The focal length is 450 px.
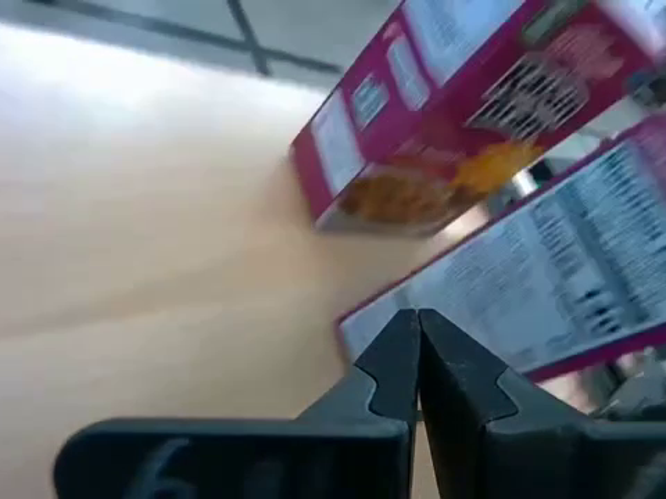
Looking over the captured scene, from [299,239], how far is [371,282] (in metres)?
0.04

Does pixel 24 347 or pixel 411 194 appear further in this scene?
pixel 411 194

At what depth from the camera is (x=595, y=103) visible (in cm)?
14.6

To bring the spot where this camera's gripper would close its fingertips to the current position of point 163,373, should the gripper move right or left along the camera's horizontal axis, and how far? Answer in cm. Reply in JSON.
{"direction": "left", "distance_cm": 6.7}

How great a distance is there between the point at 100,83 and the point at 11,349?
96mm

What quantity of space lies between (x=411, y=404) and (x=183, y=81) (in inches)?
6.63

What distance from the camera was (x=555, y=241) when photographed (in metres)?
0.10

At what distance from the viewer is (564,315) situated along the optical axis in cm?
10.2

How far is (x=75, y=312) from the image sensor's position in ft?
0.40

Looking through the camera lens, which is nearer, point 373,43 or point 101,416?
point 101,416

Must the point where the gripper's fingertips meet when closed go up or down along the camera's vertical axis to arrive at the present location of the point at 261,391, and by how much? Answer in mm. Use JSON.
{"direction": "down", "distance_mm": 23}

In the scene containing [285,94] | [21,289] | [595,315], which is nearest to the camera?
[595,315]

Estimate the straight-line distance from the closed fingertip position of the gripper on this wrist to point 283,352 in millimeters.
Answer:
56

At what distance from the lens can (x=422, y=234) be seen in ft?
0.68

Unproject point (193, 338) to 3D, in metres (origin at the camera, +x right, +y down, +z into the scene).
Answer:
(-0.040, 0.026, 0.135)

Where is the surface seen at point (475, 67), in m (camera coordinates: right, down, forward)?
(0.040, -0.051, 0.122)

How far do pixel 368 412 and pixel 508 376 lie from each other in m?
0.03

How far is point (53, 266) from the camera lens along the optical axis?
125 millimetres

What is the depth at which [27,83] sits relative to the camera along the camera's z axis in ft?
0.49

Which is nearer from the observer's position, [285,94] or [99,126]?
[99,126]

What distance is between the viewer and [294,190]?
0.19 meters

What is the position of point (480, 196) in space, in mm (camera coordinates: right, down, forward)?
(63, -23, 186)

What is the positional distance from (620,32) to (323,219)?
4.52 inches

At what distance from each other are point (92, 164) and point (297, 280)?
2.93 inches

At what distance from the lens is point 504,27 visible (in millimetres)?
113

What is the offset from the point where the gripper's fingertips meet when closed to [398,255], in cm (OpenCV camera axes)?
(0.8, -1.7, 9.3)

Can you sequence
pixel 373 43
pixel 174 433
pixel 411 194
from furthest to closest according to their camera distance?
pixel 411 194 > pixel 373 43 > pixel 174 433
